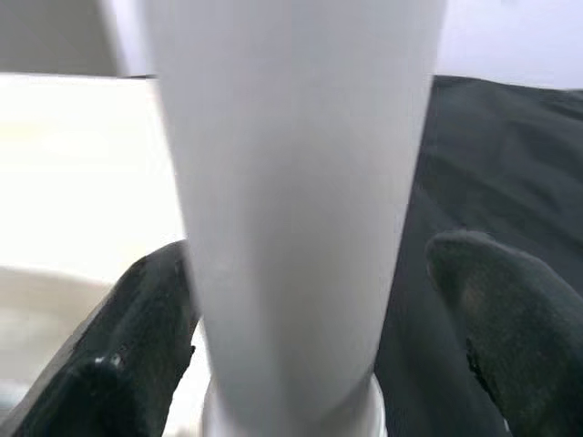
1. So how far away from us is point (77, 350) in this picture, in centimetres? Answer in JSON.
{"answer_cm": 5.6}
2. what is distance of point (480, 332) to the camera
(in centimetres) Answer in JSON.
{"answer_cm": 7.8}
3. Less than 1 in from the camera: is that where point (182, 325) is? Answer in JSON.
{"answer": false}
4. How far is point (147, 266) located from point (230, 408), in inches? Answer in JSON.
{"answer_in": 1.4}
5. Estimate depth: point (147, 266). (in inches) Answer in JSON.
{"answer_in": 2.9}
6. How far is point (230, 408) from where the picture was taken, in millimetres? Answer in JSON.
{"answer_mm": 81}
